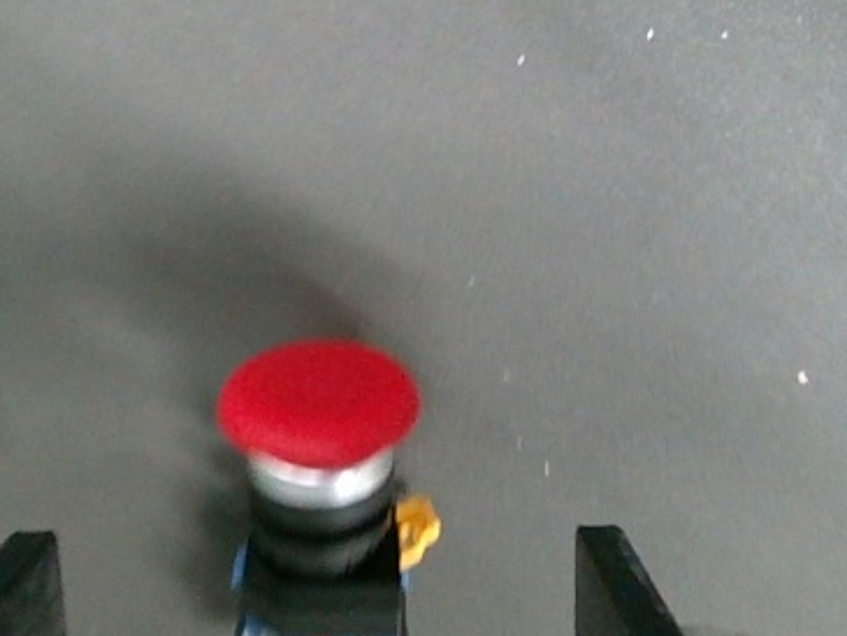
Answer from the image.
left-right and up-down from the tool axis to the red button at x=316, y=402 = It's 0.1 cm to the left and 3.2 cm up in the gripper's frame.
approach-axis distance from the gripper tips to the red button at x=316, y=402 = 1 centimetre.
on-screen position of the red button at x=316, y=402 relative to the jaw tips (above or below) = Above.
